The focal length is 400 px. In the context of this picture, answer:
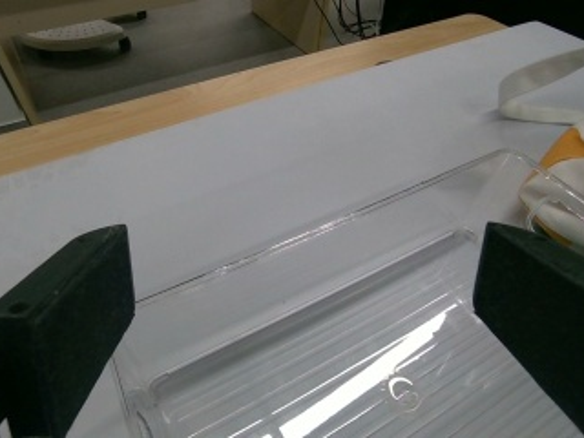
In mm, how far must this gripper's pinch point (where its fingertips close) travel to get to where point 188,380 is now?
150

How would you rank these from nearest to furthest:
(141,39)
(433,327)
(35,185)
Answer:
(433,327) → (35,185) → (141,39)

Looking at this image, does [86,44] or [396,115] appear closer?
[396,115]

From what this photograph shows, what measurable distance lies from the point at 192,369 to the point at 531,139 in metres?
0.374

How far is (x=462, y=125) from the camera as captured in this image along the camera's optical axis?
407 mm

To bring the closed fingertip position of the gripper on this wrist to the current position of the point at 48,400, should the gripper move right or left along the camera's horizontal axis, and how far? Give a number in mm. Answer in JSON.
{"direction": "left", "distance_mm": 40}

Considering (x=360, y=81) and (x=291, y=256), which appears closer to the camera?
(x=291, y=256)

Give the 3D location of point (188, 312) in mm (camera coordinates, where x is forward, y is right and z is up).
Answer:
(249, -66, -60)

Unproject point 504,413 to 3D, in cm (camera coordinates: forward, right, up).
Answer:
(22.4, 11.5, -10.6)

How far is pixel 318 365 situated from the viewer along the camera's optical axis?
9.16 inches

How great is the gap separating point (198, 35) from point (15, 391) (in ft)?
6.590

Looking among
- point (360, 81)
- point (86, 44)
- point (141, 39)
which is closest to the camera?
point (360, 81)

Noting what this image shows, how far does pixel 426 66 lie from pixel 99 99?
133.4 cm

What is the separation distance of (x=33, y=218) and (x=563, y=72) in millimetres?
467

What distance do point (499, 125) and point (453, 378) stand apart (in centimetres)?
28.2

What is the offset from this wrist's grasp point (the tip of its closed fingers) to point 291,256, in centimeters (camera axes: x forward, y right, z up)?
(17.1, -0.2, -1.9)

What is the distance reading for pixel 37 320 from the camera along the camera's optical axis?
0.188 feet

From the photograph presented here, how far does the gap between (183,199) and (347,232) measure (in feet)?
0.435

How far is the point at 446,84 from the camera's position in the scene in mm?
460

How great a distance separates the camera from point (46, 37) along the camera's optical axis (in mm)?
1528

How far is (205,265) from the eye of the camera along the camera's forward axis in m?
0.275

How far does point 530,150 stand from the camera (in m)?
0.386

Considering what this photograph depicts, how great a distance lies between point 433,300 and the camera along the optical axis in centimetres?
26.8

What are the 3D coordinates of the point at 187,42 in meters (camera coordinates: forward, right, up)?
(1.767, -0.480, 0.803)

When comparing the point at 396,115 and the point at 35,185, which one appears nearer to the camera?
the point at 35,185

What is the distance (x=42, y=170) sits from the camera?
32.5 centimetres

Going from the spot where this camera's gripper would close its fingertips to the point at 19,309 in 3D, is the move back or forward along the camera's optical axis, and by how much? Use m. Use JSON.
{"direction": "back", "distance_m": 0.055}
